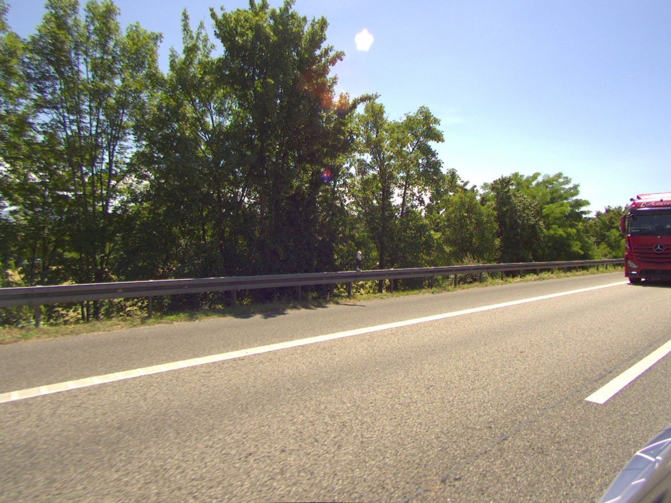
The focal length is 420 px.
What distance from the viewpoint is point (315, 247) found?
1561cm

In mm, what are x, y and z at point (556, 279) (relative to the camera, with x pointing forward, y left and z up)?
(19111, -9821, -1217)

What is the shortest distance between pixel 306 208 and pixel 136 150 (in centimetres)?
679

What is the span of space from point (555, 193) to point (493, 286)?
25.3 metres

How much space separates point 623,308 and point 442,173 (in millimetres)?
11076

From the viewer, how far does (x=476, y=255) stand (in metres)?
24.2

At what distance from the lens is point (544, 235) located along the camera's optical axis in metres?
34.2

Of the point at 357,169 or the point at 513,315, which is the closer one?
the point at 513,315

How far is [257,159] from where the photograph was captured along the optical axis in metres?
13.2

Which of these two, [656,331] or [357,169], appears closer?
[656,331]

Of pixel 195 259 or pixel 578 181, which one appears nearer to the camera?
pixel 195 259

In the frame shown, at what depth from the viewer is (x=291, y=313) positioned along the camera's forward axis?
932cm

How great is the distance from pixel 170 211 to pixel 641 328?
37.4ft

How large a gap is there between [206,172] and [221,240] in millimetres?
2267

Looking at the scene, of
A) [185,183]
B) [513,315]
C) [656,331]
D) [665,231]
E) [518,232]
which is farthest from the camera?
[518,232]

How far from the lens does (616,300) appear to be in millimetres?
11736

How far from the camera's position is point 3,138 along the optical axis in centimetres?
1454

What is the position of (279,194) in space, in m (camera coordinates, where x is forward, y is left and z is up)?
(14.46, 1.95, 1.91)

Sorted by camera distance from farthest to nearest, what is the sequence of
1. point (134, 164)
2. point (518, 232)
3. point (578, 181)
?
point (578, 181), point (518, 232), point (134, 164)

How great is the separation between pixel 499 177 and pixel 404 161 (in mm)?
16659

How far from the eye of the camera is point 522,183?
1540 inches

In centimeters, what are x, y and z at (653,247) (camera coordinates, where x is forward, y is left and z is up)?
(1806, -1324, 16)

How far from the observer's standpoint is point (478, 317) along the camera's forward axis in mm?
8850
